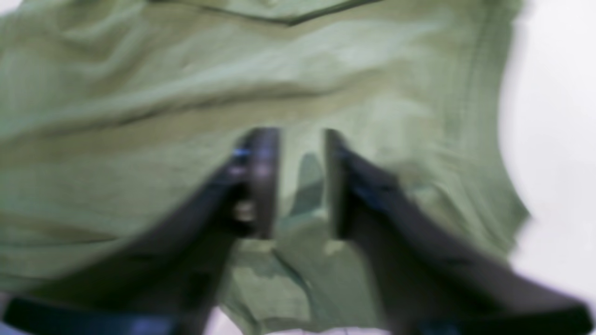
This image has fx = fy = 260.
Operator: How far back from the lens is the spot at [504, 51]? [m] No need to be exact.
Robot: 0.17 metres.
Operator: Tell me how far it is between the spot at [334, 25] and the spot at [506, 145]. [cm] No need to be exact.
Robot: 15 centimetres.
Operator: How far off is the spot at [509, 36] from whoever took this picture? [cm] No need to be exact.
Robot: 17 centimetres.
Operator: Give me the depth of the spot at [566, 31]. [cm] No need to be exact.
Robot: 16 centimetres.
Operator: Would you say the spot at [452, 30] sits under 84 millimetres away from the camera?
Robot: Nope.
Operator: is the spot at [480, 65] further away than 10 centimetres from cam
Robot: Yep.
